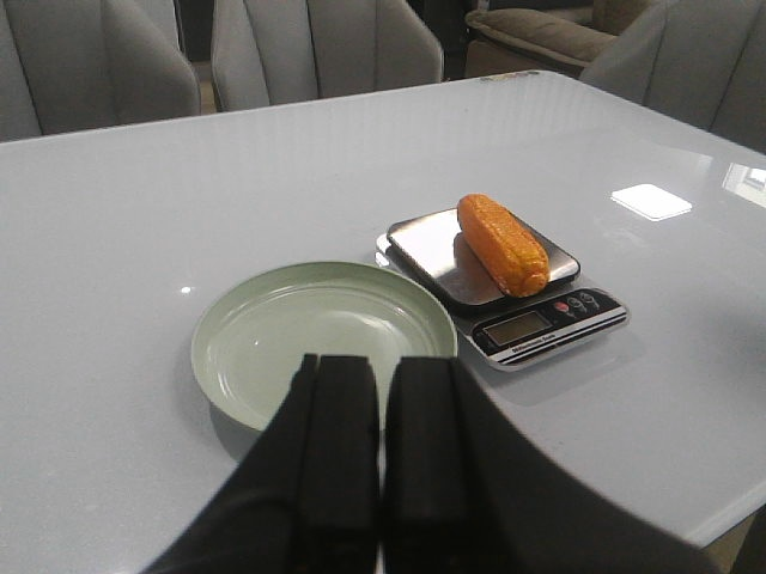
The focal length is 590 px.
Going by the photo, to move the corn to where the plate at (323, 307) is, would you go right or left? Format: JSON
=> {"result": "left"}
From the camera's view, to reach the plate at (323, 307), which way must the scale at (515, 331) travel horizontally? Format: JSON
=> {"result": "left"}
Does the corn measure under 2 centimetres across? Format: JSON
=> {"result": false}
